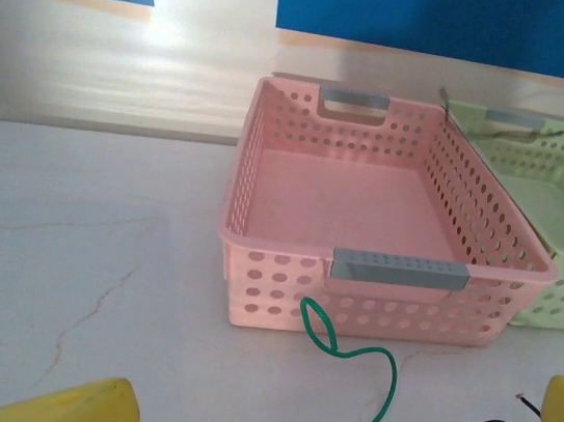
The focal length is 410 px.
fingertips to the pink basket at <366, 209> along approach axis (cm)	32
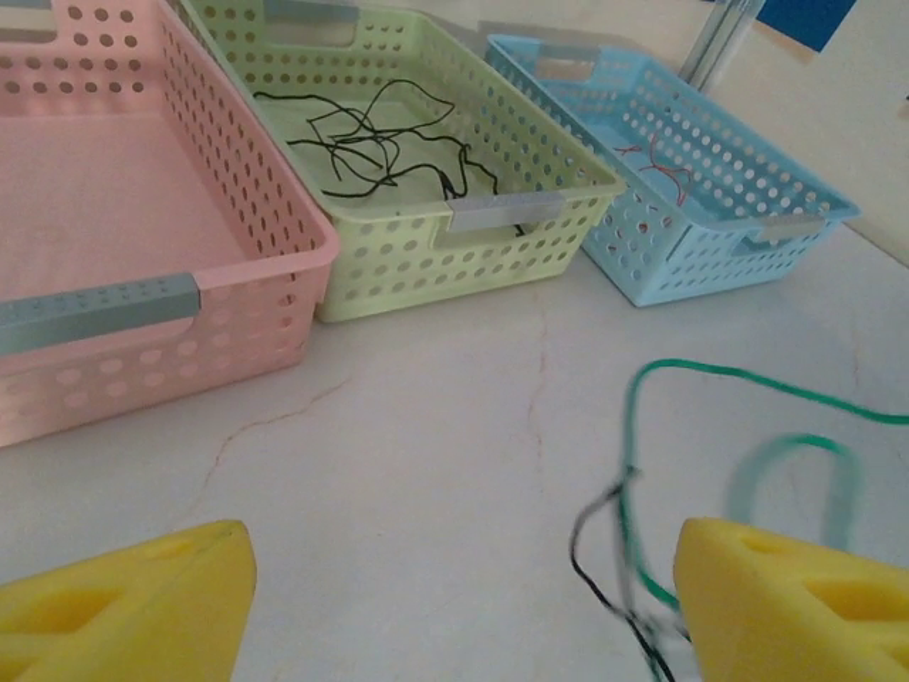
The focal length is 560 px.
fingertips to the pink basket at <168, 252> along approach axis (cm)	24
